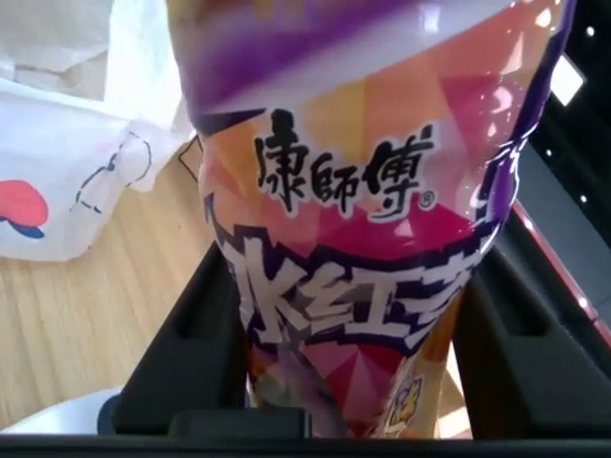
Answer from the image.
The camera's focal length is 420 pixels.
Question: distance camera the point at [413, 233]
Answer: 65 mm.

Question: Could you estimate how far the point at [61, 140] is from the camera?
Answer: 202 mm.

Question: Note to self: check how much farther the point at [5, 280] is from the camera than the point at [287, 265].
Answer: 136 mm.

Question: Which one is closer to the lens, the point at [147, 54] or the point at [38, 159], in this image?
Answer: The point at [38, 159].

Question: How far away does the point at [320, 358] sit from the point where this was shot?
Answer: 80 mm.

